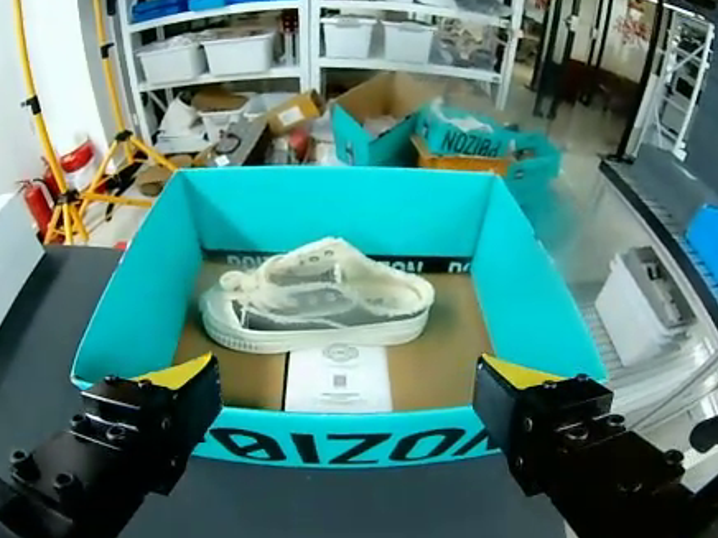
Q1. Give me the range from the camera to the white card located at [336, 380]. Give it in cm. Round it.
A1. 37 centimetres or so.

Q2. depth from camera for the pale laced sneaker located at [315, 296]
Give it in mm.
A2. 329 millimetres from the camera.

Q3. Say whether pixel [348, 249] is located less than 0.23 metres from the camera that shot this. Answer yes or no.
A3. No

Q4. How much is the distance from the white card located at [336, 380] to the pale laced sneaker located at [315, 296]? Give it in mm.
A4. That's roughly 106 millimetres.

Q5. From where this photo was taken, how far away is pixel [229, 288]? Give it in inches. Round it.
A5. Pixel [229, 288] sits about 14 inches away.

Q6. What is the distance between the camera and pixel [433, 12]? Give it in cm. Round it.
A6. I'd say 146 centimetres.

